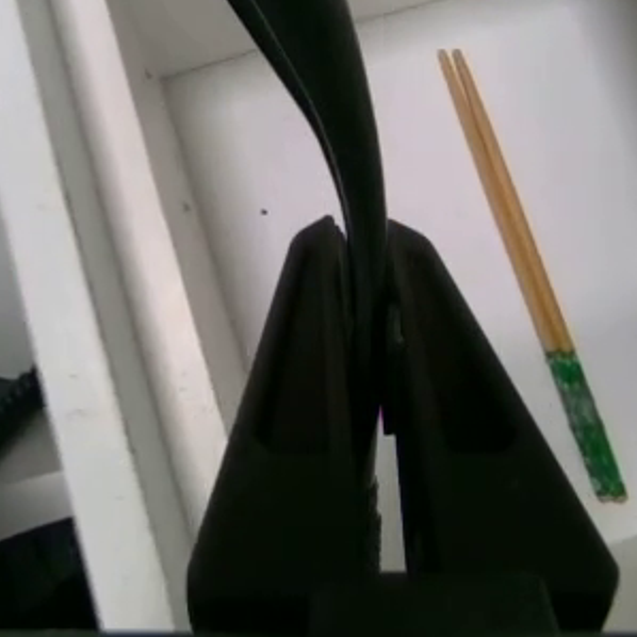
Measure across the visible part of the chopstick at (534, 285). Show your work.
Physical span ≈ 23.5 cm
Opposite edges: (451, 56), (613, 498)
Span in the image = √((613 - 451)² + (498 - 56)²) = 471 px
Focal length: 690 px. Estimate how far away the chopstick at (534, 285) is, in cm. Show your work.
Distance = focal length × physical span / span in the image = 690 × 23.5 / 471 = 34.4 cm
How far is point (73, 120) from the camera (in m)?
0.218
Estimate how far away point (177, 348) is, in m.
0.212
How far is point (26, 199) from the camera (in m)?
0.183
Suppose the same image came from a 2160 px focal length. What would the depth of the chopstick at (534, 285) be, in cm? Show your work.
Distance = focal length × physical span / span in the image = 2160 × 23.5 / 471 = 107.8 cm
